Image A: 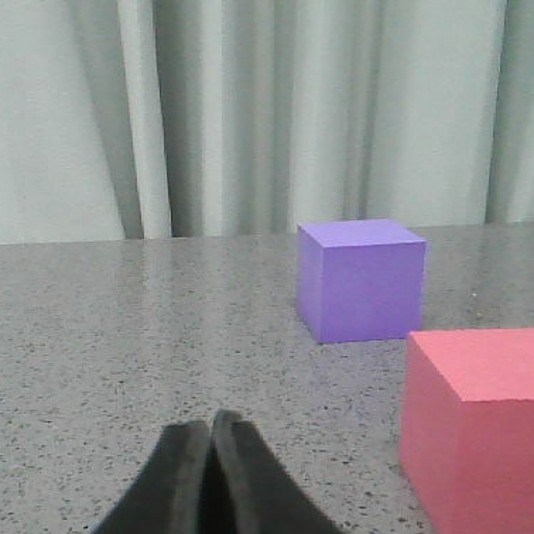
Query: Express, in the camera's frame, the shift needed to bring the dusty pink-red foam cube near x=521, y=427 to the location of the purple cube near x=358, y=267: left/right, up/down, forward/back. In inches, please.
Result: 0.6 to the left / 2.4 up / 6.9 forward
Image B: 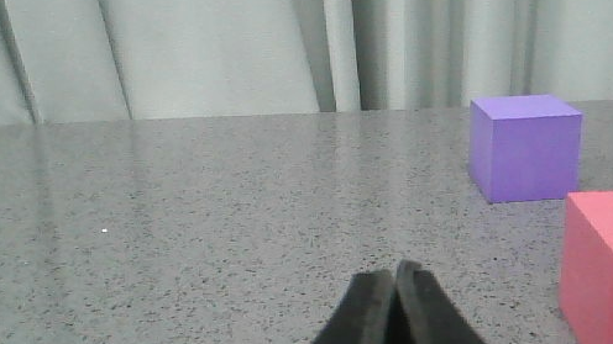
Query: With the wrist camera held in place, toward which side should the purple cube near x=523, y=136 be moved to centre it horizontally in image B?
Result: left
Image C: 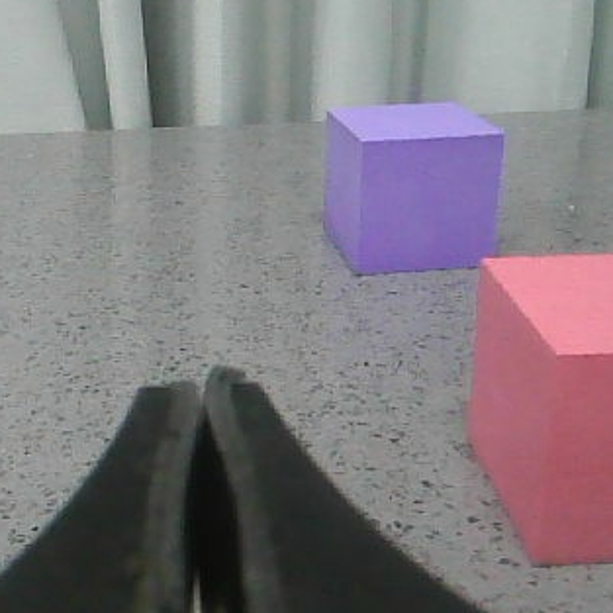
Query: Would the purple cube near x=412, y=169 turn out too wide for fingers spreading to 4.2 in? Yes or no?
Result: No.
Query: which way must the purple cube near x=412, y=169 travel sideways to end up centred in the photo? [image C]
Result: left
